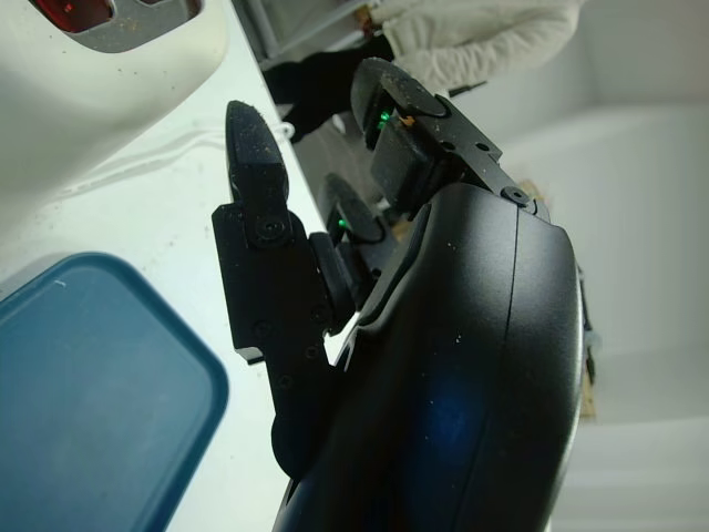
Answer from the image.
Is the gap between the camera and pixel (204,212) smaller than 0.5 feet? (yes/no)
No
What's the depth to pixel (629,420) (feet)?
About 10.4 feet.
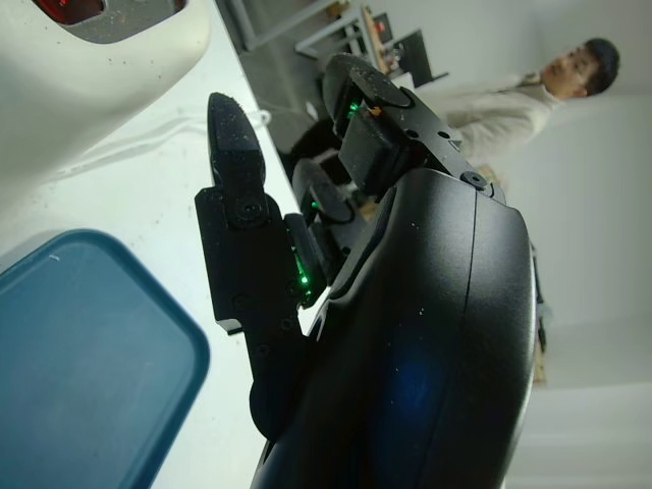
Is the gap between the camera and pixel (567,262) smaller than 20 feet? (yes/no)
Yes
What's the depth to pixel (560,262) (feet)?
About 10.3 feet.
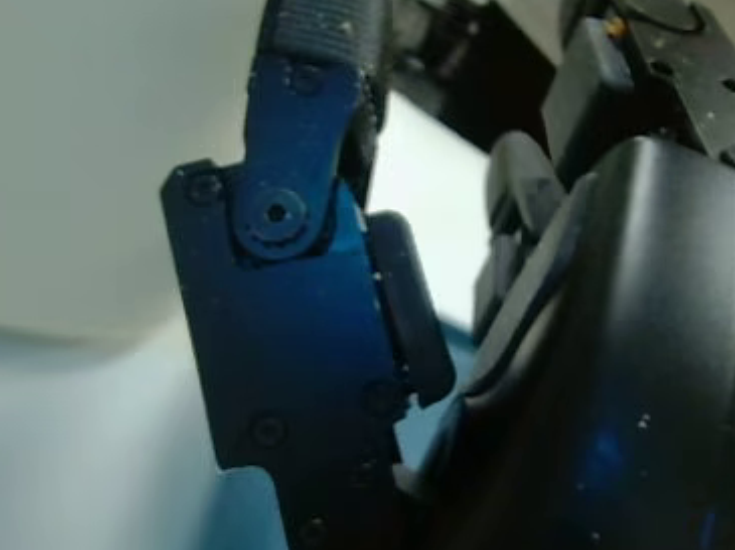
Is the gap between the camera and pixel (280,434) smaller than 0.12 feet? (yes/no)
No
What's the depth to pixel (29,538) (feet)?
About 0.5 feet.
